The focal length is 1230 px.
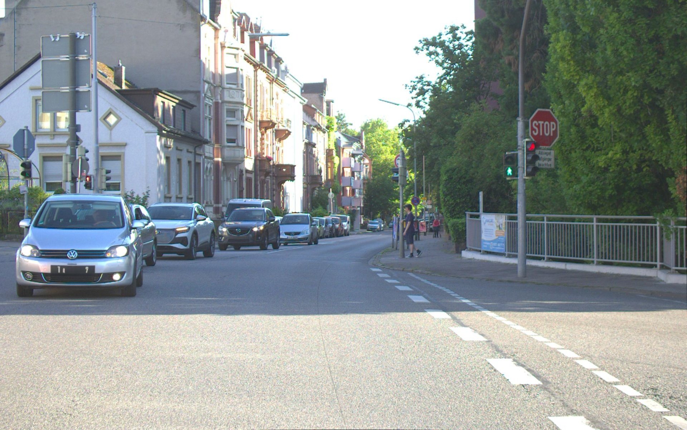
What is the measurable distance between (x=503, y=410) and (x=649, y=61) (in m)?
16.8

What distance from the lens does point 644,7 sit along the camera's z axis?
77.2ft

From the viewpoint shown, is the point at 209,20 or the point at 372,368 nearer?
the point at 372,368

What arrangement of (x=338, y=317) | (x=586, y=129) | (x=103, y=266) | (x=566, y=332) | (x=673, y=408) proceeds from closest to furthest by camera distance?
(x=673, y=408) → (x=566, y=332) → (x=338, y=317) → (x=103, y=266) → (x=586, y=129)

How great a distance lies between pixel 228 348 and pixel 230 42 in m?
68.2

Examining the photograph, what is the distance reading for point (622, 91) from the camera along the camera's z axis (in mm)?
25621

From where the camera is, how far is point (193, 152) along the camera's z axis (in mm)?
68649

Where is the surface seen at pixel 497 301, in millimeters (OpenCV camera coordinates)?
(2433, 1409, 19102)

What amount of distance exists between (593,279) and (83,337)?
52.0 ft

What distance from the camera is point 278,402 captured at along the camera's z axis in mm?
9045

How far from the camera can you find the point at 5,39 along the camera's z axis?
75494mm

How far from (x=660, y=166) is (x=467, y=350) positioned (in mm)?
19283

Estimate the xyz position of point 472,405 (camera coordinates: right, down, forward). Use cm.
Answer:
(95, 139, 883)

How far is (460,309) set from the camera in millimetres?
17227

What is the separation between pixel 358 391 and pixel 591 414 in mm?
1852

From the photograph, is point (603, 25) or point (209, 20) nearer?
point (603, 25)

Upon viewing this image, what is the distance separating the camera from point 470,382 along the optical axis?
1000cm

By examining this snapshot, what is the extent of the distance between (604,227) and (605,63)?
5.05m

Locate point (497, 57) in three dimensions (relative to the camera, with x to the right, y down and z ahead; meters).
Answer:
(7.08, -6.92, 55.71)

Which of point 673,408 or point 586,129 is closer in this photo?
point 673,408

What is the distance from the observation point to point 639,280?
2589 cm

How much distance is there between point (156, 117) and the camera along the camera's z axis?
206 ft

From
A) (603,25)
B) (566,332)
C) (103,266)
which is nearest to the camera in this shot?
(566,332)
